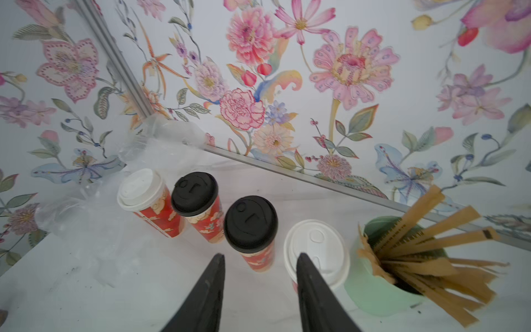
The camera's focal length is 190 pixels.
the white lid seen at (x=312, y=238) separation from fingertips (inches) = 7.3
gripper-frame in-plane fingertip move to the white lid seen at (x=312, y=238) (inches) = 2.9 right / 4.7 down
